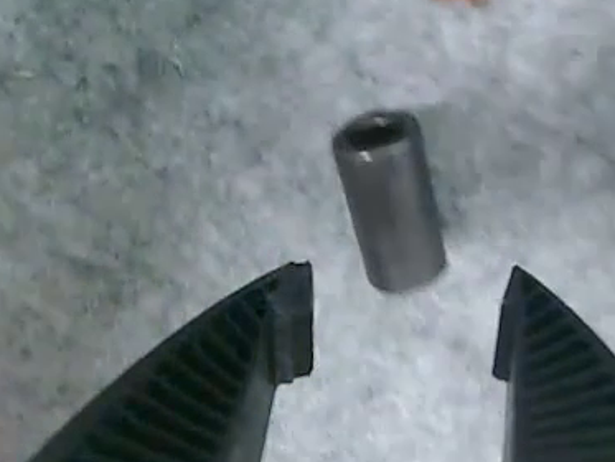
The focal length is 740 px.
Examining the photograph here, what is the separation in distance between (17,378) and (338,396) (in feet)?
0.264

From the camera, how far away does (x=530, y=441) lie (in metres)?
0.088

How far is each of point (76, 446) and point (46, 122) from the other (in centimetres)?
8.3

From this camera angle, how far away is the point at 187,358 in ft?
0.359

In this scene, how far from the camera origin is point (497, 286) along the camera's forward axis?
0.565ft

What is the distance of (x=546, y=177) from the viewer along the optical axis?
0.509ft

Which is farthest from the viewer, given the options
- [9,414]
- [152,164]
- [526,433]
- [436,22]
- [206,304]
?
[9,414]

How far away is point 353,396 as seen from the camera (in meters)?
0.195

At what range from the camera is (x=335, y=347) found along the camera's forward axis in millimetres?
186

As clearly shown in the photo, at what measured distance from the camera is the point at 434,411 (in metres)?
0.196

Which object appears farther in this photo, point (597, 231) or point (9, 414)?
point (9, 414)

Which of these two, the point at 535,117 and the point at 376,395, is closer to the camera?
the point at 535,117

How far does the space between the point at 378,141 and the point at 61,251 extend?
0.261 feet

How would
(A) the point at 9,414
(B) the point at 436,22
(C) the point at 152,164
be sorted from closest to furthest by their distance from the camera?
1. (B) the point at 436,22
2. (C) the point at 152,164
3. (A) the point at 9,414

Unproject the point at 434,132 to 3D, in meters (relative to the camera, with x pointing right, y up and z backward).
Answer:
(0.026, 0.020, -0.152)

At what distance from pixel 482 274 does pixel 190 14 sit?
86 mm

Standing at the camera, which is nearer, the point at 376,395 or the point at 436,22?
the point at 436,22

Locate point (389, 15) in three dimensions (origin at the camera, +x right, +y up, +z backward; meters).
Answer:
(0.016, 0.041, -0.139)

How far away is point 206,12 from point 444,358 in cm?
10.1

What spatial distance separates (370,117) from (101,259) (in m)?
0.071

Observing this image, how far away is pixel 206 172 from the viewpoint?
161 mm

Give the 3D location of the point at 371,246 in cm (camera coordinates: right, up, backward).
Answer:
(1.3, -0.3, -15.0)

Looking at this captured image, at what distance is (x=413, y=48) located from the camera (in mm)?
142
